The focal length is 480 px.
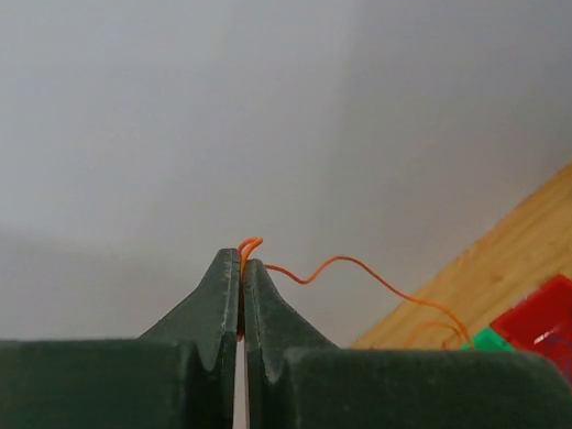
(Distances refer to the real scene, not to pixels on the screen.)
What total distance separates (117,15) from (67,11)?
0.172 feet

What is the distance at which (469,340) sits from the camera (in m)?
0.748

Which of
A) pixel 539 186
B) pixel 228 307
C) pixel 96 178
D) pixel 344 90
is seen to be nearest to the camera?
pixel 228 307

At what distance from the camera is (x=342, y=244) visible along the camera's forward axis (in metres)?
0.762

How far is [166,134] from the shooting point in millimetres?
583

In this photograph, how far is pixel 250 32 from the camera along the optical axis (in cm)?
57.9

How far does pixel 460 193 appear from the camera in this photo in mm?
822

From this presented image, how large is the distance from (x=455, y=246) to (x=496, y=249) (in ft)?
0.211

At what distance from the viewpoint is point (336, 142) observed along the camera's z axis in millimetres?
687

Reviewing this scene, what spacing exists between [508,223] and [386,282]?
0.246 metres

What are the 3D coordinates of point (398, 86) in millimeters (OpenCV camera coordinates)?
(160, -184, 693)

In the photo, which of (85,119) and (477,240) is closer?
(85,119)

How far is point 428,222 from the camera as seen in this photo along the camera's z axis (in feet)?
2.684

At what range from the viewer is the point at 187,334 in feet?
0.275

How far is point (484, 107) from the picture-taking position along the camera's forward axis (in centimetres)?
77.2

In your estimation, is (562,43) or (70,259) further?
(562,43)

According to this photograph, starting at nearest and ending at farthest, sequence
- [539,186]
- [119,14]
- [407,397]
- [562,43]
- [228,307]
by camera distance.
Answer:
[407,397] → [228,307] → [119,14] → [562,43] → [539,186]

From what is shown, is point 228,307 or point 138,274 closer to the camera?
point 228,307

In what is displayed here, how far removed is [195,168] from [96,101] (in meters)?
0.149

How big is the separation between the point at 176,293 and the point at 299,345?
24.44 inches

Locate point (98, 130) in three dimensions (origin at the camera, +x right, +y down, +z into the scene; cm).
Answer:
(-22.4, -10.0, 54.7)

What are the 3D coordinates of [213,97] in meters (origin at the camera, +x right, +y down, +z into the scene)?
(-0.092, -0.147, 0.590)

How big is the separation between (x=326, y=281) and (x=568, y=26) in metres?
0.555
